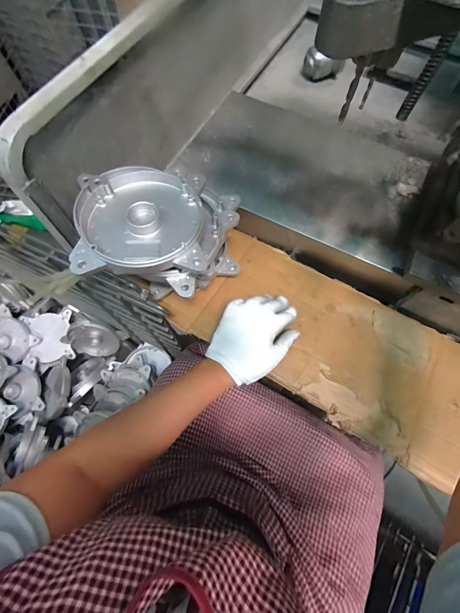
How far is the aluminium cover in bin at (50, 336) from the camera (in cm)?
85.4
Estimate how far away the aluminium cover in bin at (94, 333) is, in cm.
83.5
